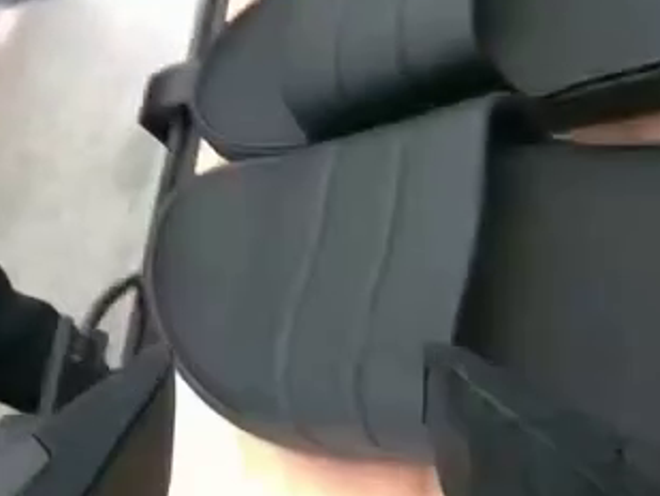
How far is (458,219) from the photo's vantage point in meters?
0.20

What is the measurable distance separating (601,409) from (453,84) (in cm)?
10.4

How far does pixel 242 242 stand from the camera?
25.2 centimetres

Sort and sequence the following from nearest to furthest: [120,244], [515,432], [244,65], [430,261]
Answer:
[515,432], [430,261], [244,65], [120,244]

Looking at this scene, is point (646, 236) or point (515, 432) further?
point (646, 236)

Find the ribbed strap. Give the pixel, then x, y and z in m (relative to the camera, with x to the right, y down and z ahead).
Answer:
(376, 285), at (0.013, 0.011, 0.207)

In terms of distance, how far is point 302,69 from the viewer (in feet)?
0.81

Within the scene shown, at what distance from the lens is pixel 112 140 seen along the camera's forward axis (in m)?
1.60

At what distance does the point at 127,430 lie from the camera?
71mm

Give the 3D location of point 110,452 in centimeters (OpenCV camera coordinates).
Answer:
(-2.2, 2.0, 6.6)

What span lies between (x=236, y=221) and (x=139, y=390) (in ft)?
0.59

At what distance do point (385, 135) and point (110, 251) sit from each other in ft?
4.31

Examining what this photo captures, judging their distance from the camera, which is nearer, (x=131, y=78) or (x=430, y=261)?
(x=430, y=261)

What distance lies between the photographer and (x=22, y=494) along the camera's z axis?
56 millimetres

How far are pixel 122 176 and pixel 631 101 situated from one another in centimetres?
142.2

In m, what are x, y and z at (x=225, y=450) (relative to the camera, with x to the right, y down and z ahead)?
(-0.040, 0.077, 0.259)

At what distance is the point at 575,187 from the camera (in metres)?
0.22

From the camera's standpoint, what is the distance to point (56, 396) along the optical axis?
0.790 ft
